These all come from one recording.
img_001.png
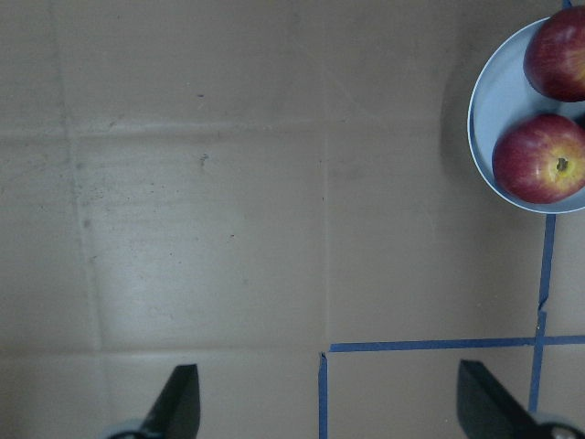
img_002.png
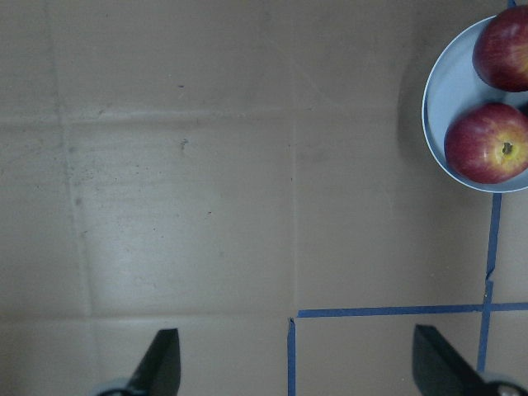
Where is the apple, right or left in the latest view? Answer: right
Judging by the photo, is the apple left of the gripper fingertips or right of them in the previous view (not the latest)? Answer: right
